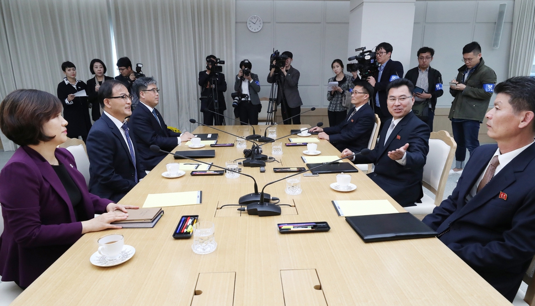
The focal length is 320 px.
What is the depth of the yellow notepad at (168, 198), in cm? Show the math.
Opposite edges: (145, 201), (201, 197)
Real size: about 29.0 cm
Size in the image = sqrt((201 - 145)^2 + (201 - 197)^2) = 56 px
Distance from the camera = focal length * real size / size in the image = 320 * 29.0 / 56 = 165.7 cm
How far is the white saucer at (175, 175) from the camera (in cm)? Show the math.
Opposite edges: (161, 175), (185, 173)
Real size: about 15.0 cm
Size in the image = sqrt((185 - 161)^2 + (175 - 173)^2) = 24 px
Distance from the camera = focal length * real size / size in the image = 320 * 15.0 / 24 = 200.0 cm
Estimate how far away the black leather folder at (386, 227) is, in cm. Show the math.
Opposite edges: (345, 217), (436, 235)
Real size: about 36.6 cm
Size in the image = sqrt((436 - 345)^2 + (235 - 217)^2) = 93 px
Distance from the camera = focal length * real size / size in the image = 320 * 36.6 / 93 = 125.9 cm
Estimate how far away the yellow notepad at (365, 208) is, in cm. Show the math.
Opposite edges: (335, 208), (395, 207)
Real size: about 27.9 cm
Size in the image = sqrt((395 - 335)^2 + (208 - 207)^2) = 60 px
Distance from the camera = focal length * real size / size in the image = 320 * 27.9 / 60 = 148.8 cm
